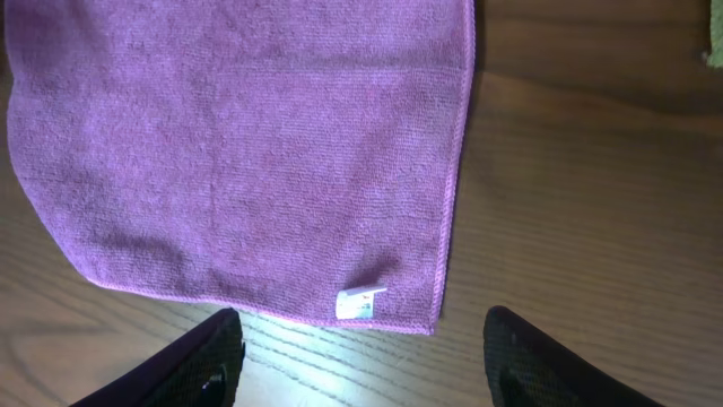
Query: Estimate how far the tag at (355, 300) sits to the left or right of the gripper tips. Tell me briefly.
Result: That's 0.002 m to the left.
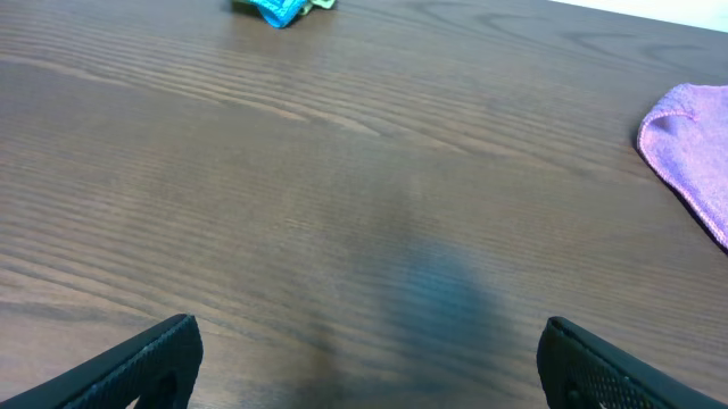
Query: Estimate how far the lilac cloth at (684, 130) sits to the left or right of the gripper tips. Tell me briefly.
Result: That's 0.306 m to the right.
